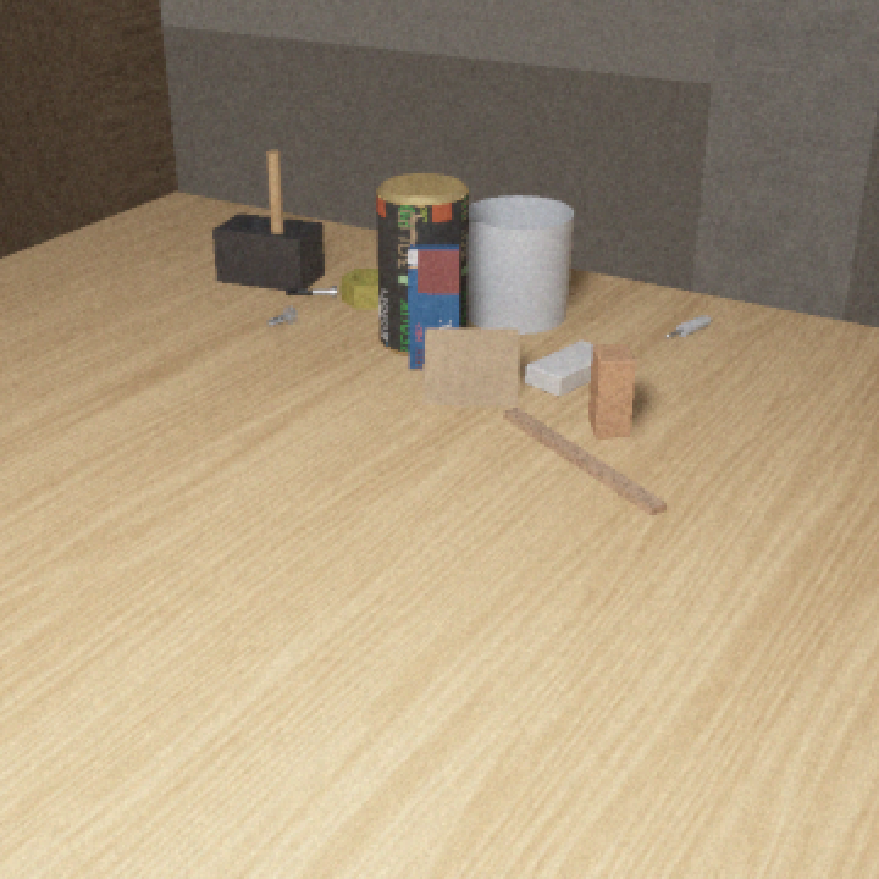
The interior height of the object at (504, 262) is 0.082 metres.
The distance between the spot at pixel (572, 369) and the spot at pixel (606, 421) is 0.074 metres.
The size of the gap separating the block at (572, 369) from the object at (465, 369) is 0.006 metres.
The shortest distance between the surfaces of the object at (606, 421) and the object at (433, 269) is 0.113 metres.
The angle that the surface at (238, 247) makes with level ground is 90 deg.
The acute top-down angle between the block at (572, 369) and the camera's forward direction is 45 deg.
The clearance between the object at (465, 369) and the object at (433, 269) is 0.007 metres.
